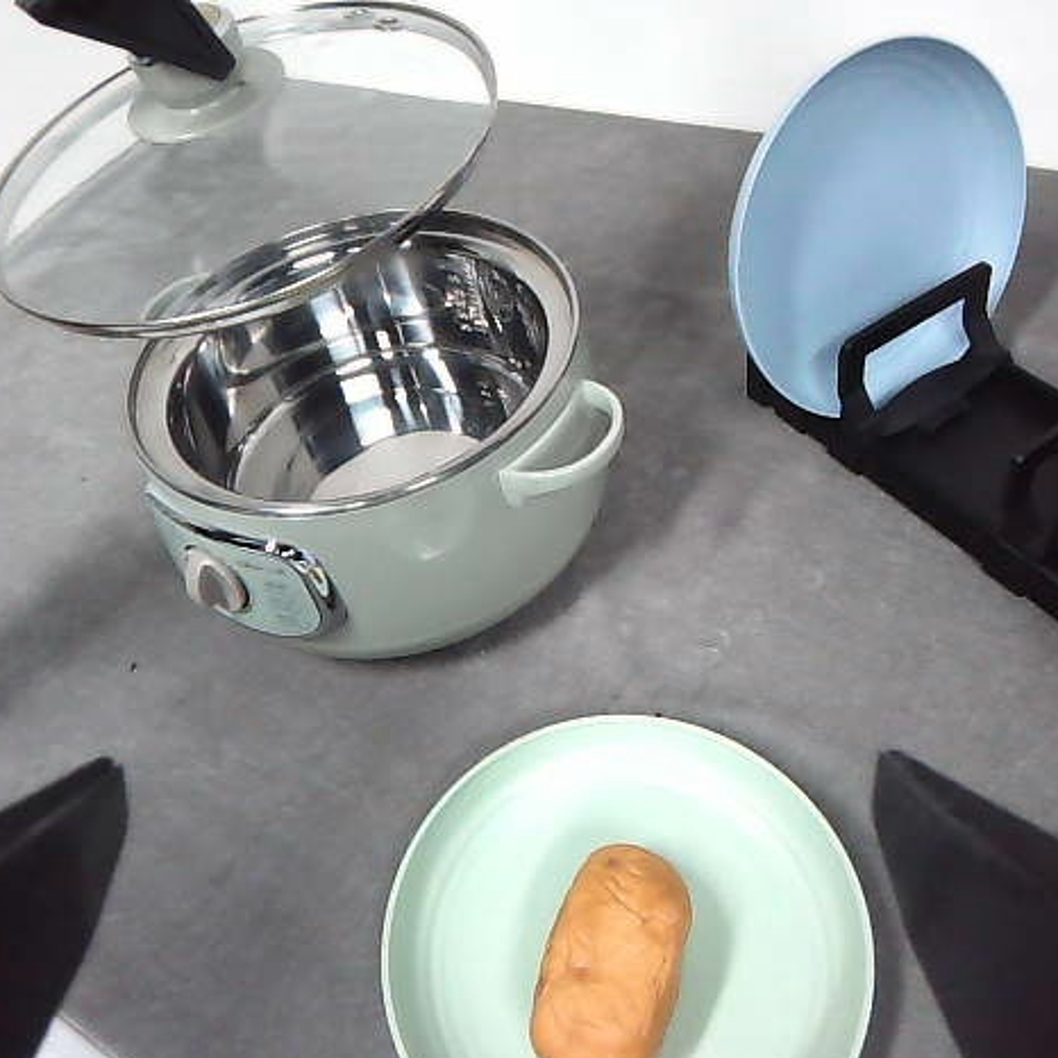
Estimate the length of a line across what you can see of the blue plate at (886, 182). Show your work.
Actual span ≈ 19.4 cm
Edges: (736, 309), (1014, 117)
Apparent span = sqrt((1014 - 736)^2 + (309 - 117)^2) = 338 px
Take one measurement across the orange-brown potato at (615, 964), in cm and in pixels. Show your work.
Actual span ≈ 5.0 cm
Edges: (548, 948), (678, 980)
Apparent span = sqrt((678 - 548)^2 + (980 - 948)^2) = 134 px
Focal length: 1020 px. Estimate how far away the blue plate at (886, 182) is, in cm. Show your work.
Depth = focal length * actual span / apparent span = 1020 * 19.4 / 338 = 58.5 cm
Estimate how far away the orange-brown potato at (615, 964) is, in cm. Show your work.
Depth = focal length * actual span / apparent span = 1020 * 5.0 / 134 = 38.1 cm
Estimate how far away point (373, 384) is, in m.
0.63
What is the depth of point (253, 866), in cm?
49.8
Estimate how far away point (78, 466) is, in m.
0.71
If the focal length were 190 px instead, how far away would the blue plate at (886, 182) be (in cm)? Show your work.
Depth = focal length * actual span / apparent span = 190 * 19.4 / 338 = 10.9 cm
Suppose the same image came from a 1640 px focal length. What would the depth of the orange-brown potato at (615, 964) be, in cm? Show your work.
Depth = focal length * actual span / apparent span = 1640 * 5.0 / 134 = 61.2 cm
